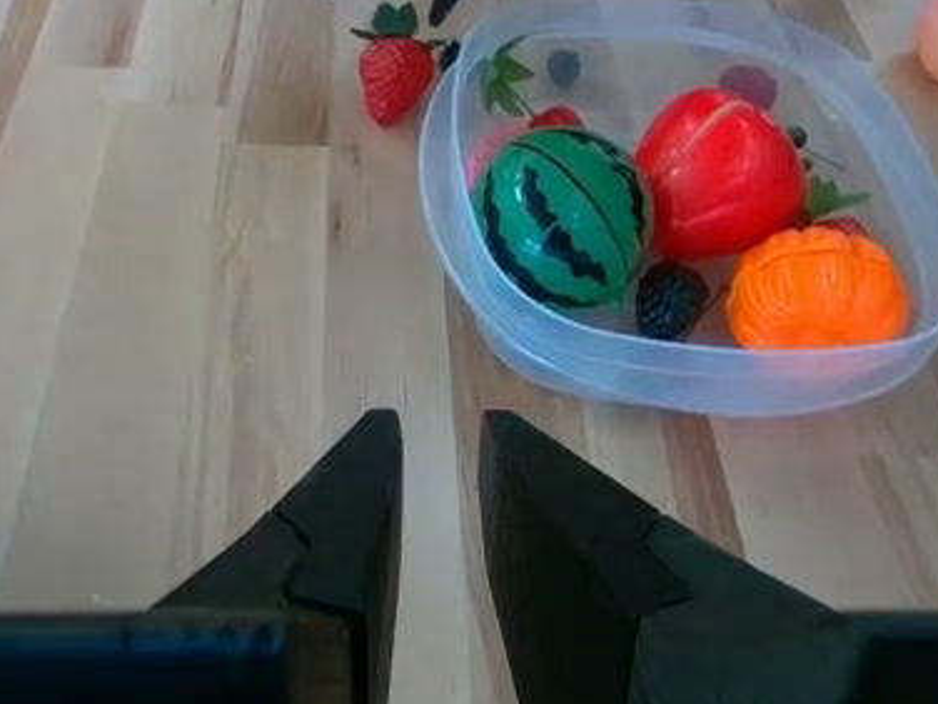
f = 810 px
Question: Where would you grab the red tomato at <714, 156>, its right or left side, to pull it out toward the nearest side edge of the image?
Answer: right

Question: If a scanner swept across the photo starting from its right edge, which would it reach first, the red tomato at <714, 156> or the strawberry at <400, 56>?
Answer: the red tomato

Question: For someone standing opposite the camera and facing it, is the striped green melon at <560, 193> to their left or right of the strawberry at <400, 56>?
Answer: left

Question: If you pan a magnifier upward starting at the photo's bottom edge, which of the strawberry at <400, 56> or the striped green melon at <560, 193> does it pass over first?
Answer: the striped green melon

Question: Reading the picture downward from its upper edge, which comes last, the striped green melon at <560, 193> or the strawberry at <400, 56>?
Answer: the striped green melon

